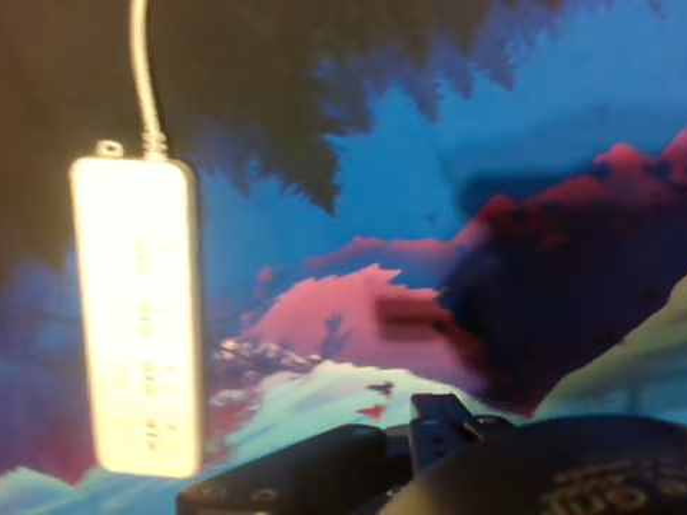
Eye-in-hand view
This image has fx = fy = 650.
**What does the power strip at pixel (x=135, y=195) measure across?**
76 mm

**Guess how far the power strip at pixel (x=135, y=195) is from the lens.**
405 mm

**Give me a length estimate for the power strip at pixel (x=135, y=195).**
218 mm

